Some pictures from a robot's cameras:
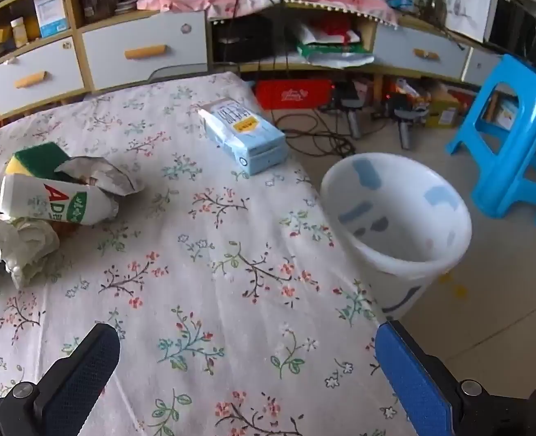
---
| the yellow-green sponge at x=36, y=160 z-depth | 22 centimetres |
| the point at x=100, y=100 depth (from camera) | 45 centimetres |
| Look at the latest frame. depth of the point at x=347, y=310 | 22 centimetres |
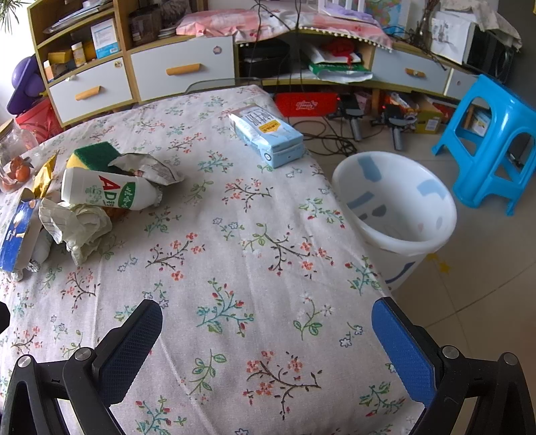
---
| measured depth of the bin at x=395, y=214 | 43 centimetres |
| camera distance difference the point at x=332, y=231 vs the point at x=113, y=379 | 19 centimetres |
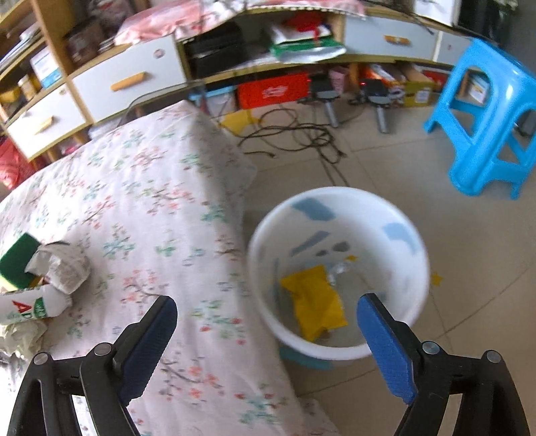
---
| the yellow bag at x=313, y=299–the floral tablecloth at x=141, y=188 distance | 30 centimetres |
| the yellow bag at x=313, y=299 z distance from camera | 33 centimetres |
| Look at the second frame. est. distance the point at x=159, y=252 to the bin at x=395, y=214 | 43 centimetres |
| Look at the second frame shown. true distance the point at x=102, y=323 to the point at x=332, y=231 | 26 centimetres |
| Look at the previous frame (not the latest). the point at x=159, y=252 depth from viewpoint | 23 centimetres |
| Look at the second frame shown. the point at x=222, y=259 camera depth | 23 centimetres |
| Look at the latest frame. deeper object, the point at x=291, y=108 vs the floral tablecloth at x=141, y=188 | the point at x=291, y=108 |
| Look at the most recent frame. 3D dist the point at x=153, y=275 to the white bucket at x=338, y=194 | 25 centimetres |
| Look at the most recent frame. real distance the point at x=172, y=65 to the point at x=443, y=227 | 101 centimetres |
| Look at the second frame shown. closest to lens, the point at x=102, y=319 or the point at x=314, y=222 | the point at x=102, y=319 |
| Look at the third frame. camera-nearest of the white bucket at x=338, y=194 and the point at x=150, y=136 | the white bucket at x=338, y=194 |
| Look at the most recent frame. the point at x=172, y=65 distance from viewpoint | 59 centimetres |
